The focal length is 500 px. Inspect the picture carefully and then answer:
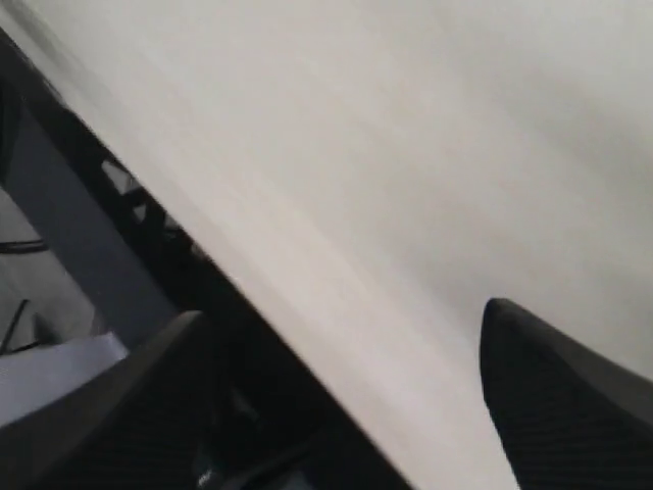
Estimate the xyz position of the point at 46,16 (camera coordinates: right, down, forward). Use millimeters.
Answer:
(-193, -145, 352)

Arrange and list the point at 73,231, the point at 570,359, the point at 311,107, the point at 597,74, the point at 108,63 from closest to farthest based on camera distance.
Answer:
the point at 570,359 < the point at 597,74 < the point at 311,107 < the point at 108,63 < the point at 73,231

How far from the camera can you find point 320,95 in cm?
23.3

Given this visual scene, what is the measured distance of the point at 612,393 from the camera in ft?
0.244

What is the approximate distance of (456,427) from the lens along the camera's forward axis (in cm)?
23.3

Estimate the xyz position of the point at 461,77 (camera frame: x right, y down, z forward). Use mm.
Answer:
(52, -56, 192)

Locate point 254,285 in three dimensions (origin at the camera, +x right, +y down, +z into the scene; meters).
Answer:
(-0.041, 0.035, 0.292)

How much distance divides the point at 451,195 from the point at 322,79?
79 mm

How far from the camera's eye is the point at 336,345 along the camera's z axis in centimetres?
26.5

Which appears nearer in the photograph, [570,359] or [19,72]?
[570,359]

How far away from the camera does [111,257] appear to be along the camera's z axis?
38.2 cm

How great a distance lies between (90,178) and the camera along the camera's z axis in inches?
14.31

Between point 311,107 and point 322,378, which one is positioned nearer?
point 311,107

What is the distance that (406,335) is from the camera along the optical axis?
0.237m

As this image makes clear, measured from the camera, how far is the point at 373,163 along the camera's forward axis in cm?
22.5

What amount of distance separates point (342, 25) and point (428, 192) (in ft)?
0.264

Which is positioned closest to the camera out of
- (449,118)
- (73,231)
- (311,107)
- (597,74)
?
(597,74)

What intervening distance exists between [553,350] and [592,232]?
105mm

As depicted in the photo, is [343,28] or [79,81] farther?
[79,81]

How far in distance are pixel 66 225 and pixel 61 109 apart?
0.091m

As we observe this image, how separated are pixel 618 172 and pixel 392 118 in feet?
0.285

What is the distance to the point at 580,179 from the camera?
6.96 inches

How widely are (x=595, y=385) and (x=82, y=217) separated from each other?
1.240 feet
